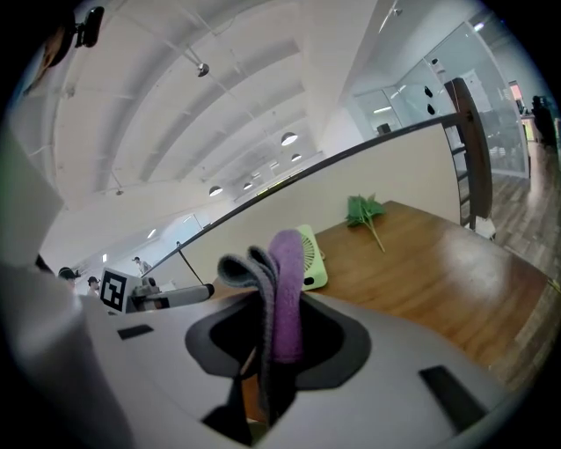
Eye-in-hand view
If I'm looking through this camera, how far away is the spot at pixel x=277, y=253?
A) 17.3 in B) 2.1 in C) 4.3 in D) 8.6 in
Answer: C) 4.3 in
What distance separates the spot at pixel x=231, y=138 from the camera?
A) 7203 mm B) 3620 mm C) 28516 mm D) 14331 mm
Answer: B) 3620 mm
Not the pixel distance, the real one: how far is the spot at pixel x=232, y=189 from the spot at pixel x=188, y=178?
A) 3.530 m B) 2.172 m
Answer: B) 2.172 m
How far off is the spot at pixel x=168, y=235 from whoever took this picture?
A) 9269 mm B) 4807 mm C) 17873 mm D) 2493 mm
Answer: B) 4807 mm
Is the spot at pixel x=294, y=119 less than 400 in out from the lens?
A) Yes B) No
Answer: A) Yes
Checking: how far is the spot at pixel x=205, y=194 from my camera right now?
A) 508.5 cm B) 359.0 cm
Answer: A) 508.5 cm
